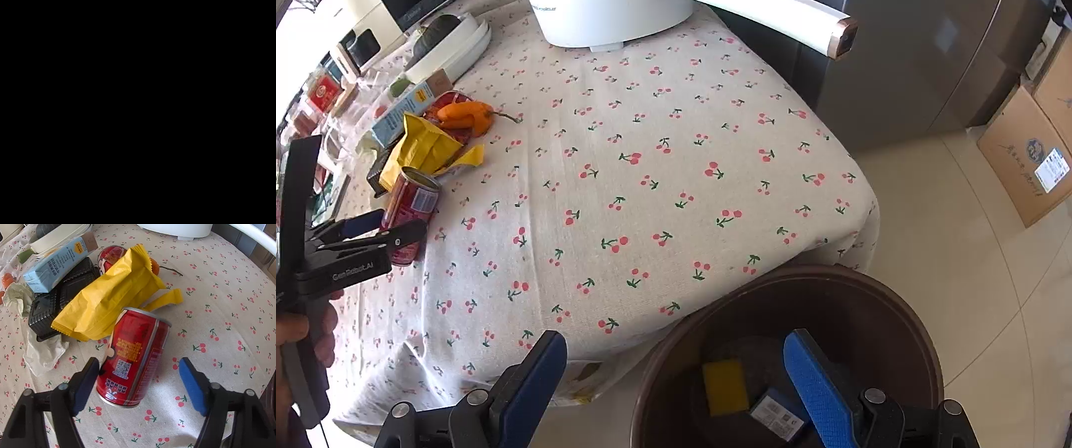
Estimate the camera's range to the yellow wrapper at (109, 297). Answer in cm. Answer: 11.6 cm
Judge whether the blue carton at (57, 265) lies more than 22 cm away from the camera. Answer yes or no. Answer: No
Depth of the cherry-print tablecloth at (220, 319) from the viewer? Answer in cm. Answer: 15.9 cm
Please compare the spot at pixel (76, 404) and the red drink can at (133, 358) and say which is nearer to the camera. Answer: The spot at pixel (76, 404)
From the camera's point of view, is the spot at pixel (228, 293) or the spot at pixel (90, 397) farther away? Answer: The spot at pixel (228, 293)
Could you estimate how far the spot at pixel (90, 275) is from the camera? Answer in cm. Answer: 14.7 cm
